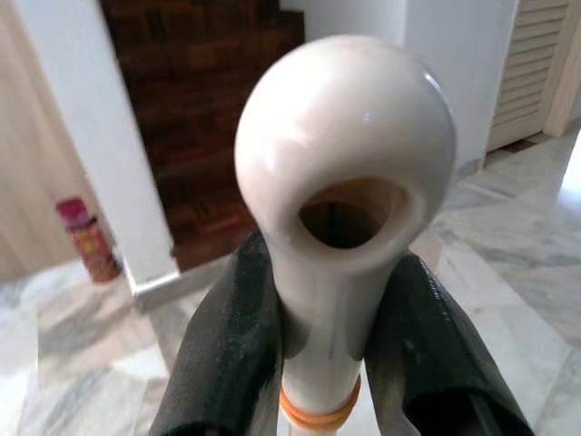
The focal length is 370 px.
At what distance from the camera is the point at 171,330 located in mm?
1043

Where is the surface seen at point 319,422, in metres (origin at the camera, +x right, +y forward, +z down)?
(0.006, 0.099, 0.056)

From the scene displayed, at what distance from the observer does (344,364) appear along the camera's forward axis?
0.081 metres

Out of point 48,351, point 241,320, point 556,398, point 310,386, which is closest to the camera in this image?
point 241,320

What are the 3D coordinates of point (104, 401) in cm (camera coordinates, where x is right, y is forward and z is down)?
(-45.5, 88.0, 44.3)

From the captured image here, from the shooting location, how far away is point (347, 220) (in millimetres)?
63

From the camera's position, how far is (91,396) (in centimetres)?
89.4

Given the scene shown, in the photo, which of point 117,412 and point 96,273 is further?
point 96,273

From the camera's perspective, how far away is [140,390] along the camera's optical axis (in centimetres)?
89.7

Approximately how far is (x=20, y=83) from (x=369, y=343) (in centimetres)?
130.4

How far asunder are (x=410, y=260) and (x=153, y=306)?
1.152 meters

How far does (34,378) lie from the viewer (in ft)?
3.108

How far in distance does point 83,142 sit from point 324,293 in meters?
0.935

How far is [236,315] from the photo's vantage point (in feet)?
0.207

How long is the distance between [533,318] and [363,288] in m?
1.147

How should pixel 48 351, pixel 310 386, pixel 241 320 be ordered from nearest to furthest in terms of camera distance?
pixel 241 320
pixel 310 386
pixel 48 351

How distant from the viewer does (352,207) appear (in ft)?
0.202

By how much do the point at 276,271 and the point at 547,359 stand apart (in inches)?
42.55

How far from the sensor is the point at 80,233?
113.2 cm

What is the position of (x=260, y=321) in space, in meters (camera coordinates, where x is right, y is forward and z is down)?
(-0.006, 0.062, 0.018)

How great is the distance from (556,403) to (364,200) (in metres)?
1.027

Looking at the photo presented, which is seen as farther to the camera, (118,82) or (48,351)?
(48,351)
